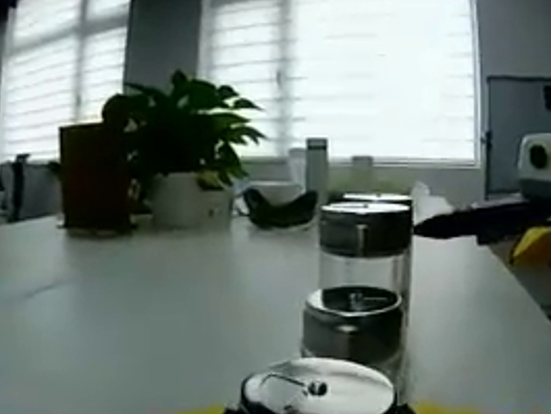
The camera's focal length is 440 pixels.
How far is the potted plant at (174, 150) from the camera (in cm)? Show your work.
True span ≈ 29.4 cm
Edge pixels: (131, 172), (245, 115)
Span in pixels = √((245 - 131)² + (172 - 115)²) = 127 px
Distance from the camera = focal length · true span / span in pixels = 440 · 29.4 / 127 = 101.9 cm
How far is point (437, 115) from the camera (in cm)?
232.6
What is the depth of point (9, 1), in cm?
306.9
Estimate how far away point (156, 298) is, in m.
0.46
